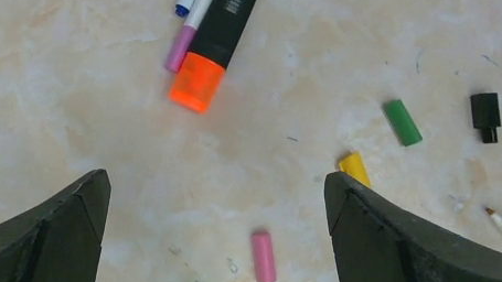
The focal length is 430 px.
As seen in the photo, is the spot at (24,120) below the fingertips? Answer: no
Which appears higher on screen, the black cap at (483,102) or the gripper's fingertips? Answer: the black cap at (483,102)
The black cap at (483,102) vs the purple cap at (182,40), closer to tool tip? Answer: purple cap
